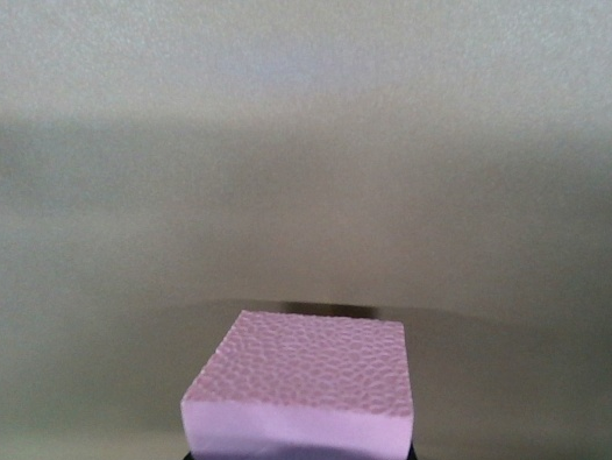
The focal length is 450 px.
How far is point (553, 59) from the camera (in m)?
0.143
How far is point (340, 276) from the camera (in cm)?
17.8
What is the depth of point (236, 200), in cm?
16.7
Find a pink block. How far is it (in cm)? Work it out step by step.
Pixel: (299, 412)
Endpoints: (186, 434), (411, 434)
Size in pixels = 411 - 186 = 225 px
True size: about 5.9 cm
Depth = focal length * true size / size in pixels = 450 * 5.9 / 225 = 11.8 cm
